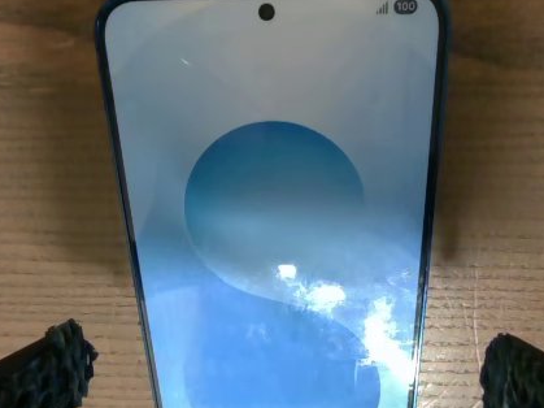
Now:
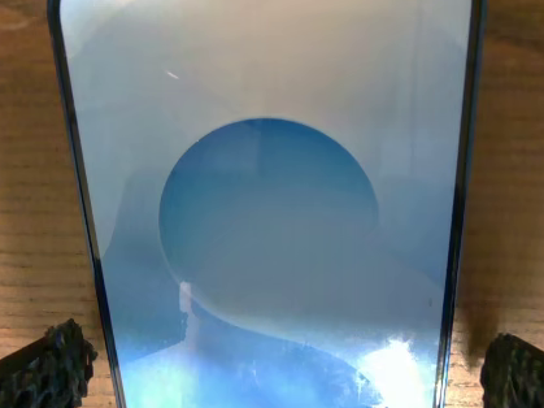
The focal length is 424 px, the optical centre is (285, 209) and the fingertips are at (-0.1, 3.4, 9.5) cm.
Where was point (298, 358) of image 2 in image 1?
[298, 319]
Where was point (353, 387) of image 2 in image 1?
[345, 344]
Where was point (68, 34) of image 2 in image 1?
[111, 53]
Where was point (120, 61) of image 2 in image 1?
[154, 76]
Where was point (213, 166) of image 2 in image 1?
[228, 160]
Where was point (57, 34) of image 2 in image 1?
[102, 53]
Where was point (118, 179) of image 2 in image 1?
[151, 173]
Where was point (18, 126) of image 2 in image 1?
[65, 127]
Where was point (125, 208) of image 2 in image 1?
[156, 196]
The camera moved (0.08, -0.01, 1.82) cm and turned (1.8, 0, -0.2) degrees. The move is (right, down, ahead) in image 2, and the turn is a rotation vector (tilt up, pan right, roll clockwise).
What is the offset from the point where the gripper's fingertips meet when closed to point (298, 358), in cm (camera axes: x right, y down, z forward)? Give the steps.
In image 1: (298, 319)
Lens distortion: small
Without the rotation = (298, 319) rotated by (-1.8, 0, 0.2) degrees = (298, 333)
Shift in y = 333 − 358 = -25 px
Pixels from centre = 333 − 209 = 124 px
Depth = (focal length × move down − pixels from centre × move ahead) / shift = (424 × (-0.01) − 124 × 1.82) / (-25) = (-4.24 − 225.68) / (-25) = -229.92 / (-25) = 9.2 cm
Right of the camera = (x − centre x) × depth / focal length = (298 − 285) × 9.2 / 424 = 0.3 cm
Down from the camera = (y − centre y) × depth / focal length = (358 − 209) × 9.2 / 424 = 3.2 cm
From the fingertips = (right, down, depth) − fingertips = (0.3, 3.2, 9.2) − (-0.1, 3.4, 9.5) = (0.4, -0.2, -0.3) cm
Between the fingers? yes
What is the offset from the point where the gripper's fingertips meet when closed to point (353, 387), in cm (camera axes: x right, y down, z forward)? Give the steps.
In image 1: (345, 344)
Lens distortion: small
Without the rotation = (345, 344) rotated by (-1.8, 0, 0.2) degrees = (345, 359)
Shift in y = 359 − 387 = -28 px
Pixels from centre = 359 − 209 = 150 px
Depth = (focal length × move down − pixels from centre × move ahead) / shift = (424 × (-0.01) − 150 × 1.82) / (-28) = (-4.24 − 273) / (-28) = -277.24 / (-28) = 9.9 cm
Right of the camera = (x − centre x) × depth / focal length = (353 − 285) × 9.9 / 424 = 1.6 cm
Down from the camera = (y − centre y) × depth / focal length = (387 − 209) × 9.9 / 424 = 4.2 cm
From the fingertips = (right, down, depth) − fingertips = (1.6, 4.2, 9.9) − (-0.1, 3.4, 9.5) = (1.7, 0.8, 0.4) cm
Between the fingers? yes
